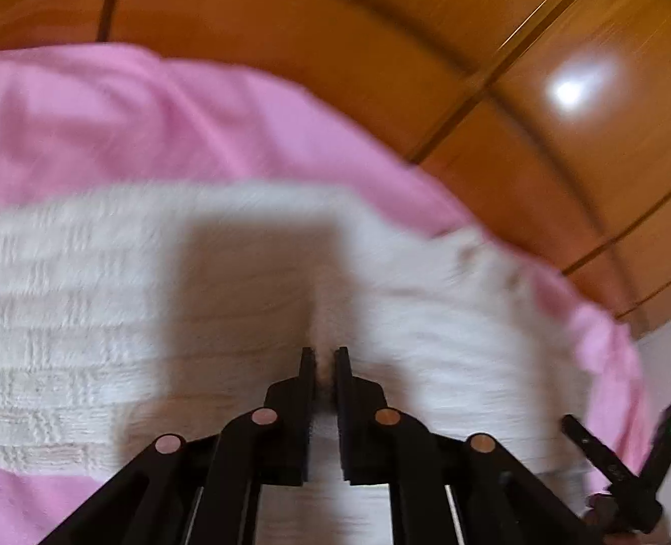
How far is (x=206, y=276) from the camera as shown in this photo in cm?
13.9

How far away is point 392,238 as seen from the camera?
0.714 feet

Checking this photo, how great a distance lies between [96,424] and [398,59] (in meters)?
0.345

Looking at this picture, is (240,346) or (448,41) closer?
(240,346)

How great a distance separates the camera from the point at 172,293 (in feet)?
0.416

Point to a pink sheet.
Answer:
(69, 116)

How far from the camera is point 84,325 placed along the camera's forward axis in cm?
9.9

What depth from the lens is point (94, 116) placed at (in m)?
0.153

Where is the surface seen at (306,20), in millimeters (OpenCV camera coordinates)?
(-22, -233, 214)

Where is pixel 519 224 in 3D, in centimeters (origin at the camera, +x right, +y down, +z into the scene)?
(26.9, -7.1, 39.0)

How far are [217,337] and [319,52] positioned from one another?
0.268 metres

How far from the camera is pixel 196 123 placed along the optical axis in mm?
188

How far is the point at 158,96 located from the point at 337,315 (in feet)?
0.722

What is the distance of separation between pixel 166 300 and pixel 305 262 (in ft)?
0.252

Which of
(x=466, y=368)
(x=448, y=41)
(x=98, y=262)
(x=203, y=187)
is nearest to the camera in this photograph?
(x=98, y=262)

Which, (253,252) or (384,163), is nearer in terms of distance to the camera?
(253,252)

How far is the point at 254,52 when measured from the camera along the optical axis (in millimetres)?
240

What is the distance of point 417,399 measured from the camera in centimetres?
16.3
